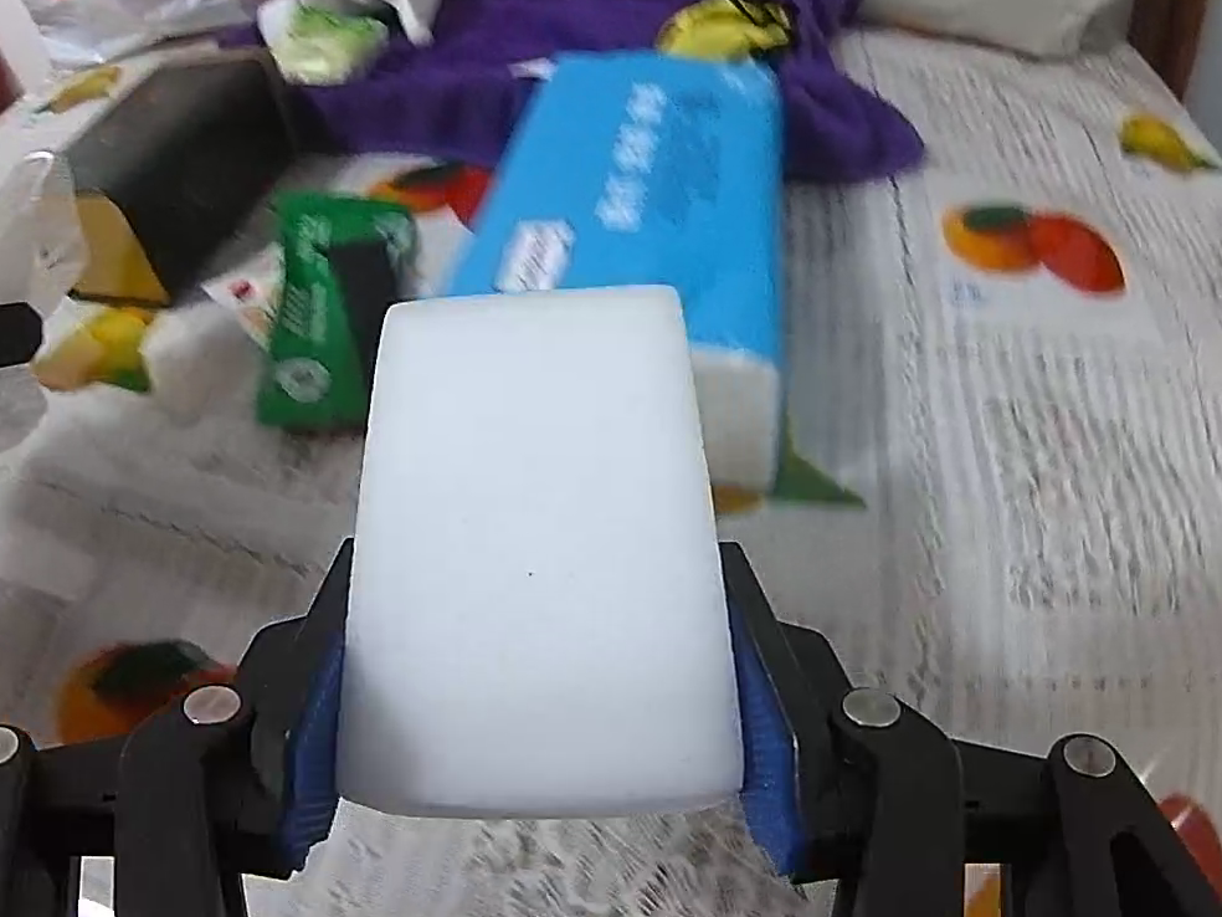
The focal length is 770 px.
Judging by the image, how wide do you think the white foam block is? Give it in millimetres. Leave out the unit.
50

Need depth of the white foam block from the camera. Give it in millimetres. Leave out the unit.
106

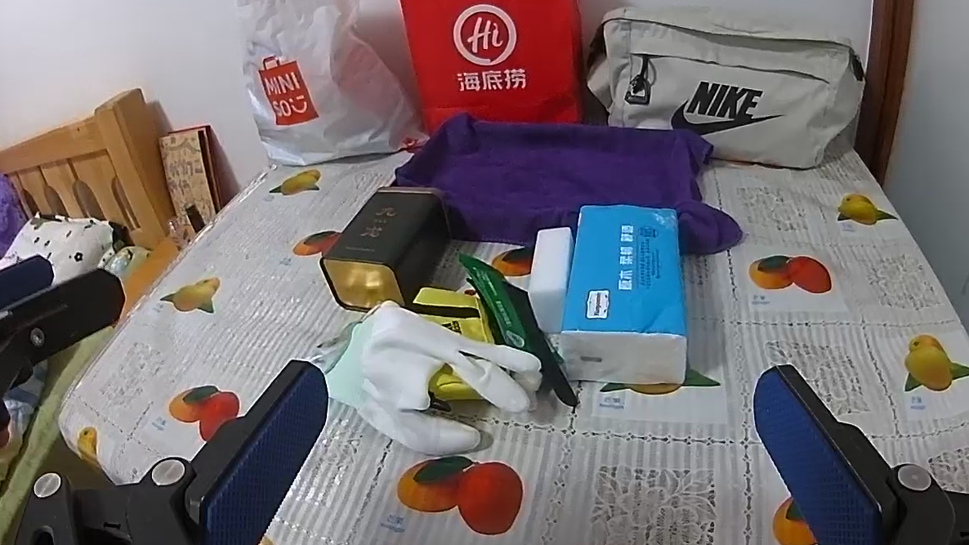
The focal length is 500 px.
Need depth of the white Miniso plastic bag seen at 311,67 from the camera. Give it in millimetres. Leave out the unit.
592

